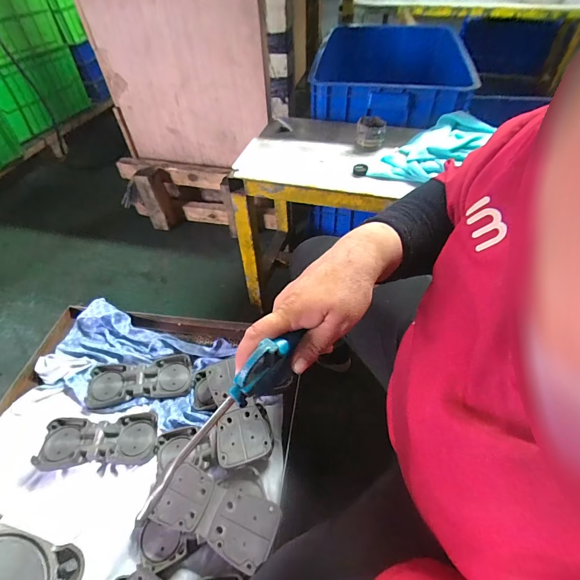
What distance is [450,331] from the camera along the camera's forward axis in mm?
293

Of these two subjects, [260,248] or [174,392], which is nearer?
[174,392]

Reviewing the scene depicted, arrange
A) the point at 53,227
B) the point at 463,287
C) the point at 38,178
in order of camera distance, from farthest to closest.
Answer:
1. the point at 53,227
2. the point at 38,178
3. the point at 463,287

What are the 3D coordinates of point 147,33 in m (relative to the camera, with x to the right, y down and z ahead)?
(-0.434, -0.780, 1.039)

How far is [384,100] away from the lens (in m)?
0.848

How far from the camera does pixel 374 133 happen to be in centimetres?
73.6

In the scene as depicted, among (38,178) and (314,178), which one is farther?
(38,178)

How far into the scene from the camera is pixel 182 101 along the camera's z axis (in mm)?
1202

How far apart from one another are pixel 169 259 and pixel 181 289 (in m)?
0.130

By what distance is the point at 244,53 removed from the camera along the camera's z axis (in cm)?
104.1

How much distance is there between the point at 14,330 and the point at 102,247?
41.3 centimetres

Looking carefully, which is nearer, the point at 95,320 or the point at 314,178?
the point at 314,178

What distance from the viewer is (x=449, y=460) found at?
23.4 cm

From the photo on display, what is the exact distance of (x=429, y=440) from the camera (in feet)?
0.857

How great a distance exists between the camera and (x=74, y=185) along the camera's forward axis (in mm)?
1806

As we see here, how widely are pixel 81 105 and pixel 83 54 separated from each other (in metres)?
0.267

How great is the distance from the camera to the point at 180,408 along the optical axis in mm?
772

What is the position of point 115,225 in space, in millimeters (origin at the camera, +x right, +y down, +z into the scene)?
(-1065, -392, 2085)

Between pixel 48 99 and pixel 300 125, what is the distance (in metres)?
1.676

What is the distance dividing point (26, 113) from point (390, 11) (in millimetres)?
1862

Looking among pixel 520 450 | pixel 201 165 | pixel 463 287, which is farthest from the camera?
pixel 201 165

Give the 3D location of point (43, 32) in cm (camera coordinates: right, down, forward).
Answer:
(-125.3, -130.8, 173.5)

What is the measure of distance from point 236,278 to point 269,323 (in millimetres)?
996
